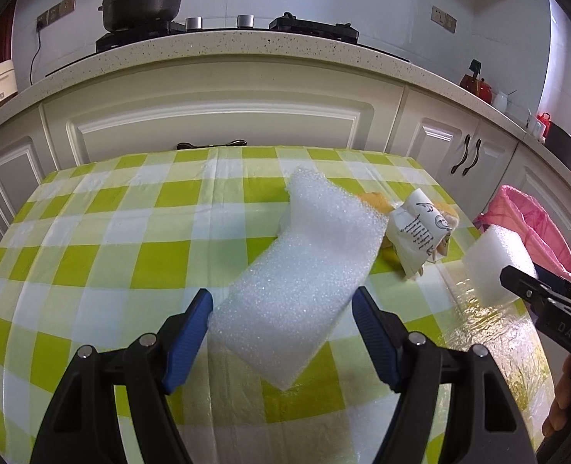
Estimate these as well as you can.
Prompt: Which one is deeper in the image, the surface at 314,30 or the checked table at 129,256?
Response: The surface at 314,30.

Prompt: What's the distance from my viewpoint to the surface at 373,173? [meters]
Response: 0.373 m.

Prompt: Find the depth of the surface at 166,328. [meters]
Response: 0.080 m.

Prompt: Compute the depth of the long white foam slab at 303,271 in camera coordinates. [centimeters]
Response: 11.7 cm.

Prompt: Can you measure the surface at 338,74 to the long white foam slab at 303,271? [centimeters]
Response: 37.8 cm.

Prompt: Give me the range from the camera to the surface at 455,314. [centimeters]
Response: 19.3 cm.

